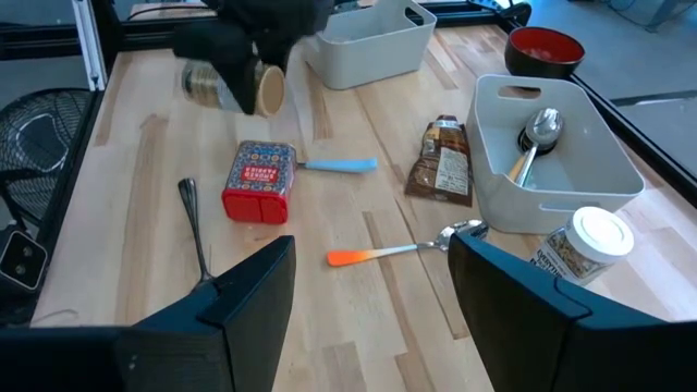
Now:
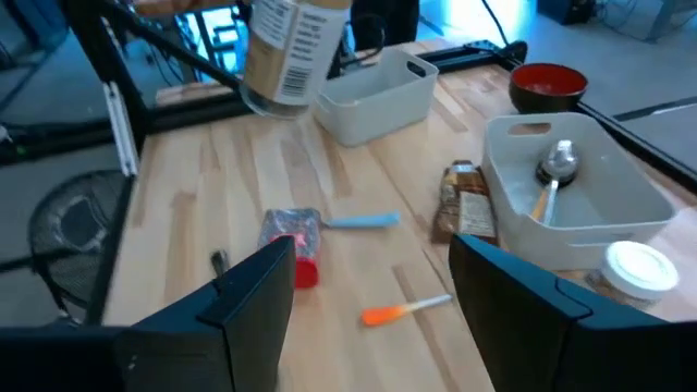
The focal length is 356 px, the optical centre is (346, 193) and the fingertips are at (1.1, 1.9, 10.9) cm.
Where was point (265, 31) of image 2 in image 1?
out of view
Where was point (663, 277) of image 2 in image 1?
[619, 242]
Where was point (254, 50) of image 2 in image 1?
out of view
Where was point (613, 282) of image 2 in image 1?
[574, 245]
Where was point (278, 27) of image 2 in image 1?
out of view
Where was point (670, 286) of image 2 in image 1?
[625, 252]
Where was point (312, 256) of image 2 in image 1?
[282, 192]
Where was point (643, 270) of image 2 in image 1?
[602, 235]
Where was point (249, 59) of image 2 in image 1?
out of view
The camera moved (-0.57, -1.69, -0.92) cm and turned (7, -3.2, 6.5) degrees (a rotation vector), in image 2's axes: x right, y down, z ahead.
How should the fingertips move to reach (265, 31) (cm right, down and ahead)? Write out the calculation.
In image 1: out of view, so can't triangulate
Depth by eye: about 22.1 cm
Right of the camera: about -5.1 cm
Down from the camera: about -10.2 cm
Offset = (right, down, depth) - fingertips = (-5.1, -10.2, 22.1) - (1.1, 1.9, 10.9) = (-6.2, -12.1, 11.2) cm
Between the fingers? no
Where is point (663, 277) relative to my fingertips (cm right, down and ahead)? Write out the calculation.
In image 1: (619, 242)
Lens distortion: small
Corrected for the turn = (619, 242) rotated by (-7, 3.2, -6.5) degrees = (665, 256)
Disparity in y = 256 - 277 = -21 px
Pixels from centre = 256 - 193 = 63 px
Depth = (focal length * move down - pixels from centre * move ahead) / disparity = (356 * (-1.69) - 63 * (-0.92)) / (-21) = (-601.64 - (-57.96)) / (-21) = -543.68 / (-21) = 25.9 cm
Right of the camera: about 23.4 cm
Down from the camera: about 6.2 cm
Offset = (right, down, depth) - fingertips = (23.4, 6.2, 25.9) - (1.1, 1.9, 10.9) = (22.3, 4.3, 15.0) cm
Between the fingers? no
